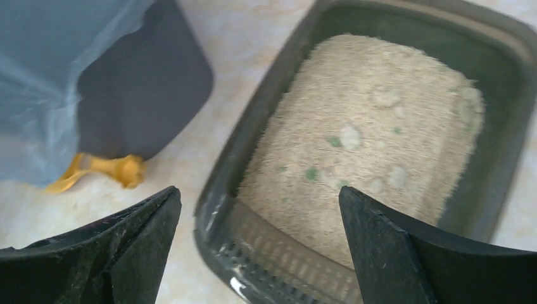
What's the distance between the gripper's fingertips and the litter box located at (275,272)? -> 13.9 cm
sideways move needed to align with the yellow scoop? -> left 17.3 cm
Along the gripper's pointing direction, how far is the fingertip plane from the yellow scoop? -> 12.1 cm
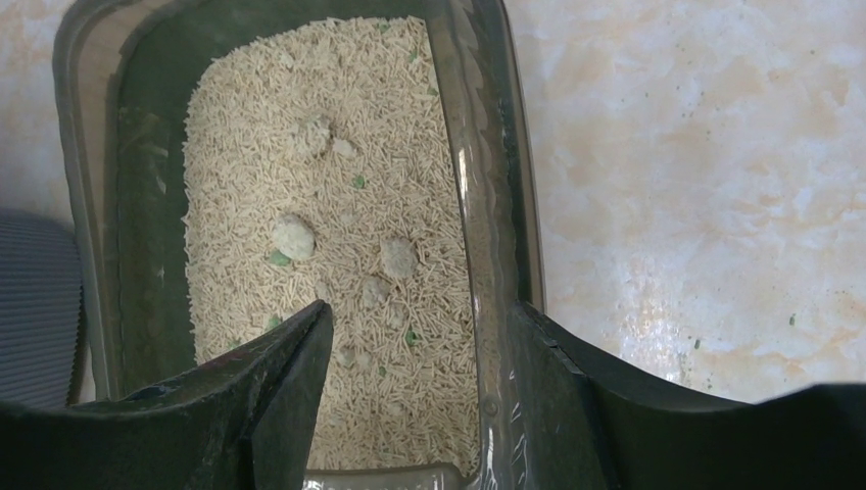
What's the distance between the gripper's fingertips and the litter box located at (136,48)? -> 24.5 cm
